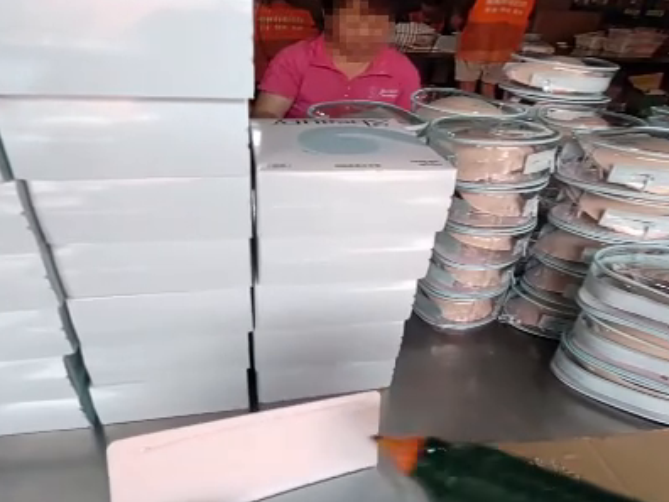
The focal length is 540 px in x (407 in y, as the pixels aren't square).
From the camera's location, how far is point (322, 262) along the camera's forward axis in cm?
41.9

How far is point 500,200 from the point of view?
0.561 metres

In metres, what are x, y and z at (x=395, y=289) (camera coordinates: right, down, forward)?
(0.052, 0.043, 0.457)

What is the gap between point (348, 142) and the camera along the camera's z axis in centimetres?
41.1

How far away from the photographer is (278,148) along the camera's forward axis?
400mm

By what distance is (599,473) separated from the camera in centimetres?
47.2

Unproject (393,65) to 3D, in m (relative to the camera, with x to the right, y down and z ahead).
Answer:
(0.156, -0.653, 1.428)

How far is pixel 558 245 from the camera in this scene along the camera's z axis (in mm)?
617

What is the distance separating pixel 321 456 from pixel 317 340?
22.2cm

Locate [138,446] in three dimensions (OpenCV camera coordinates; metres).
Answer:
(-0.088, 0.116, 0.240)

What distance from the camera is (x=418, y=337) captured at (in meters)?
0.695

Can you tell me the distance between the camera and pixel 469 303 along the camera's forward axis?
659 mm

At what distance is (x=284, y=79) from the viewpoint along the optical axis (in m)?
1.401
